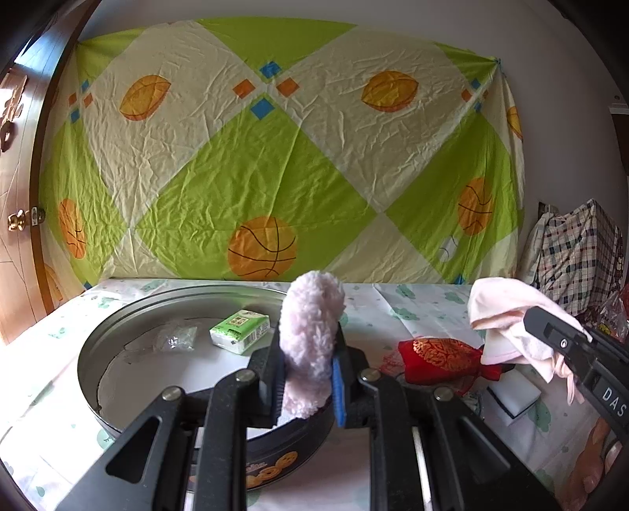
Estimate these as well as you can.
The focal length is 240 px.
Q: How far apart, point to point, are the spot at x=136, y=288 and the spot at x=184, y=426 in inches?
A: 21.0 in
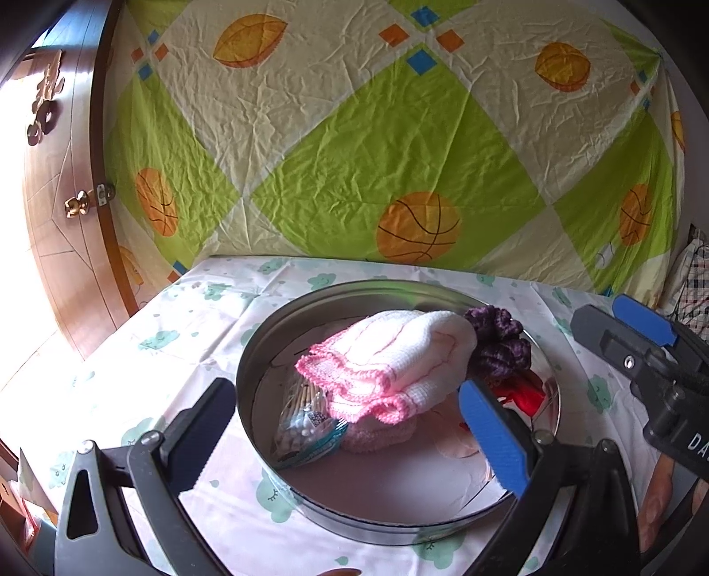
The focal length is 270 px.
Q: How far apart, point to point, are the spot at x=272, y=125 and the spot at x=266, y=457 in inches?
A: 18.1 in
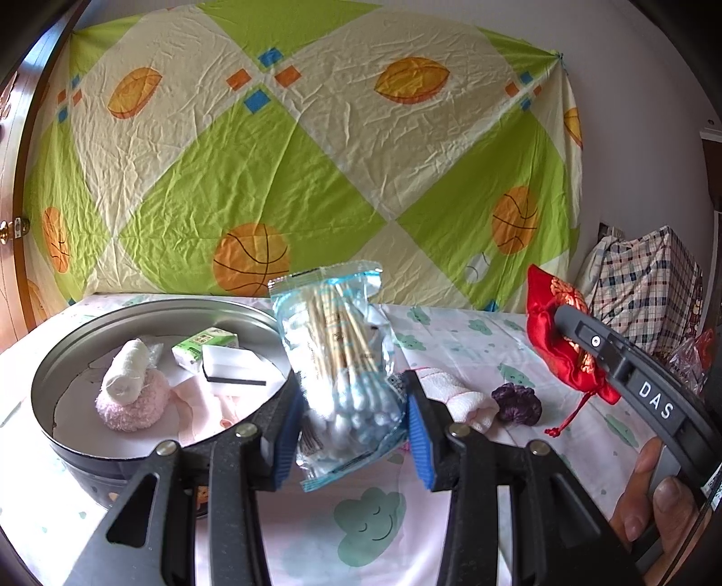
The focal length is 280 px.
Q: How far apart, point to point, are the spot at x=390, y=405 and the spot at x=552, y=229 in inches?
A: 25.7 in
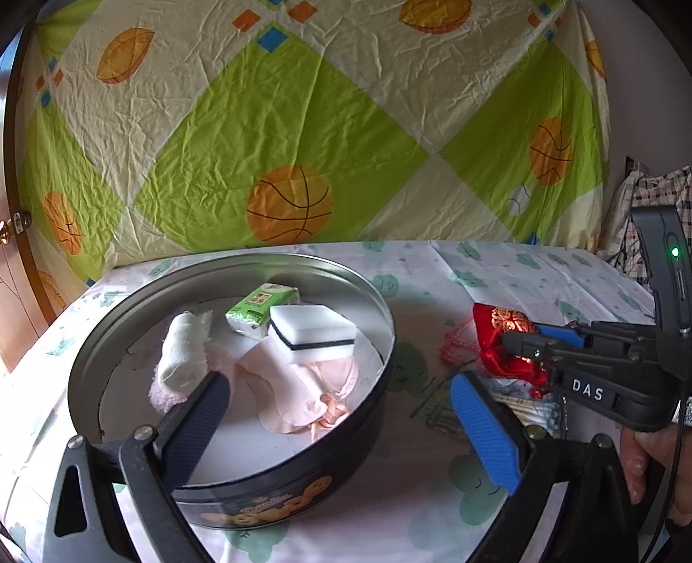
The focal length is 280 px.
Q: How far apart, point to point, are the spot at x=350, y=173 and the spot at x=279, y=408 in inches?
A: 14.5 in
